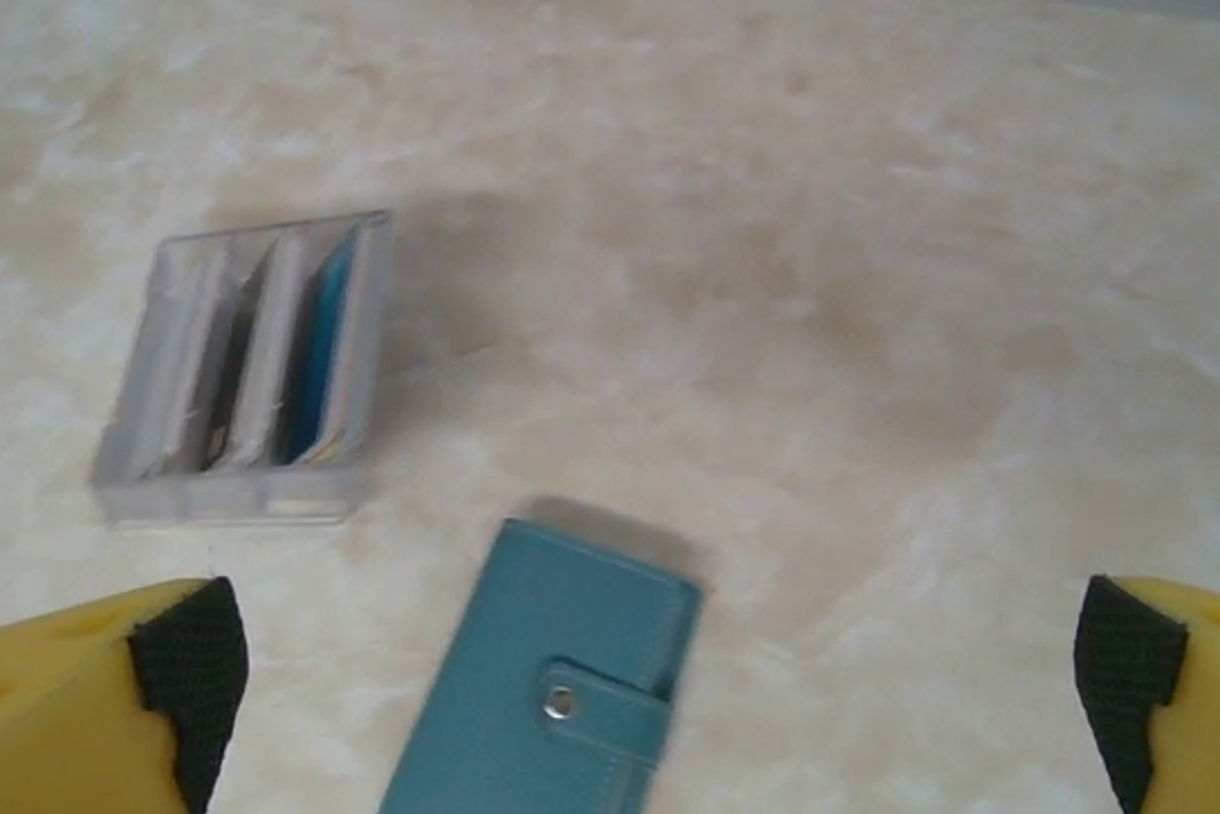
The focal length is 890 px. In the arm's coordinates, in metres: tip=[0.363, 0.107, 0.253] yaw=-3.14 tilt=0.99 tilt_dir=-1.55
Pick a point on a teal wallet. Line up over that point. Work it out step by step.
Teal wallet: at (546, 718)
Going straight down, the gripper lands at: (673, 758)
Gap right in the picture ~ -0.041 m
Gap up in the picture ~ 0.010 m
Picture right, in the arm's axes = (cos(yaw), sin(yaw)) = (cos(-3.14), sin(-3.14)) = (-1.000, -0.002)
Picture up, in the arm's axes = (-sin(yaw), cos(yaw)) = (0.002, -1.000)
Move = gap right * picture right + gap up * picture up = -0.041 * (-1.000, -0.002) + 0.010 * (0.002, -1.000) = (0.041, -0.010) m
Target = tip + move = (0.363, 0.107) + (0.041, -0.010) = (0.404, 0.097) m
Distance to move = sqrt(0.041**2 + (-0.010)**2) = 0.042 m
Already lined up (within 0.02 m)? 0.042 >= 0.02, so no
